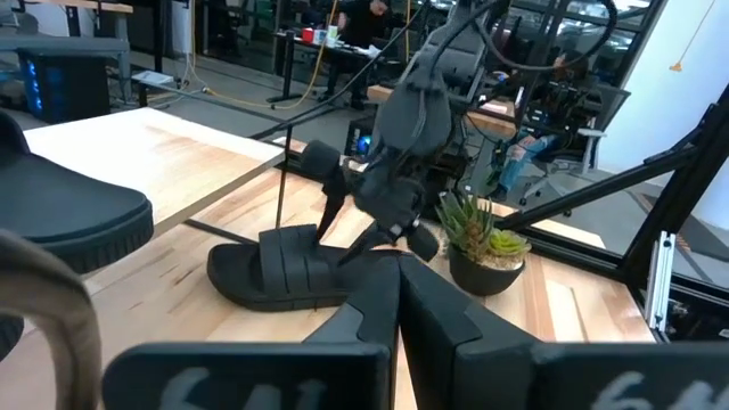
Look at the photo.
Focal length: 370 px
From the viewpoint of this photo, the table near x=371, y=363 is 1.3 inches away.
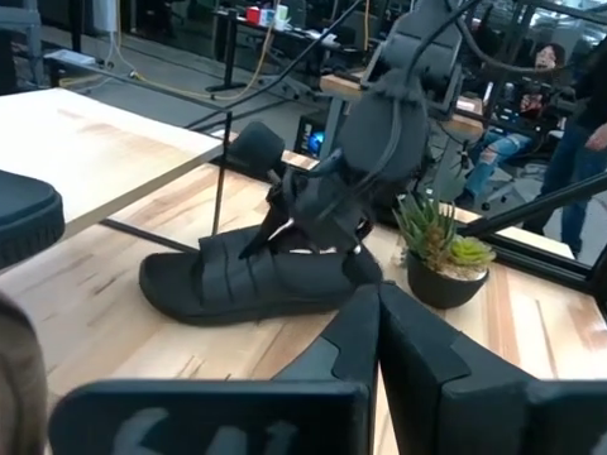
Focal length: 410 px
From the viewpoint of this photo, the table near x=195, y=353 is 15.1 inches away.
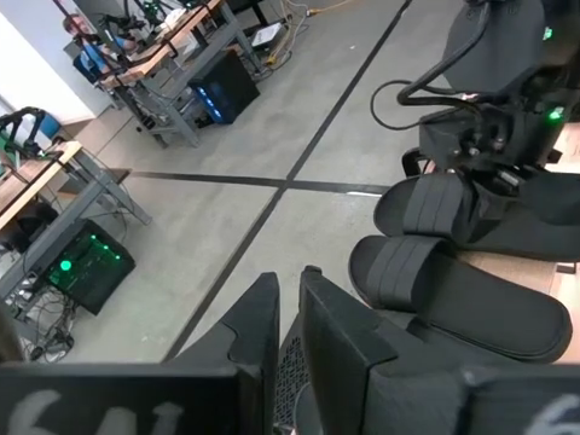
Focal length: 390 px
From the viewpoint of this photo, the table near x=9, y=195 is 94.9 inches away.
